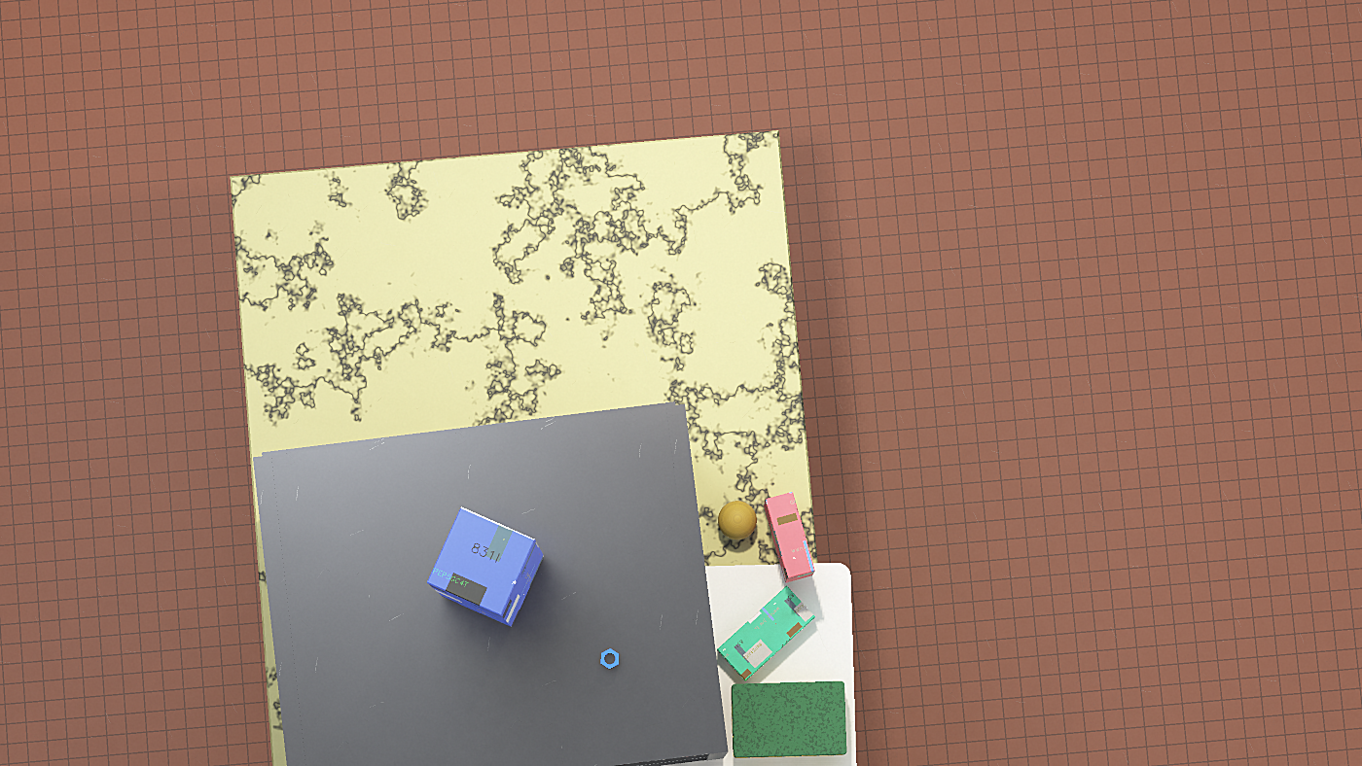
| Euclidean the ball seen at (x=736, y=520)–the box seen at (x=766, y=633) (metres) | 0.12 |
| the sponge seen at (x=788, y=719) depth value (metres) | 3.65 |
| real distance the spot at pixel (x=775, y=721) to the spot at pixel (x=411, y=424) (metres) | 0.48 |
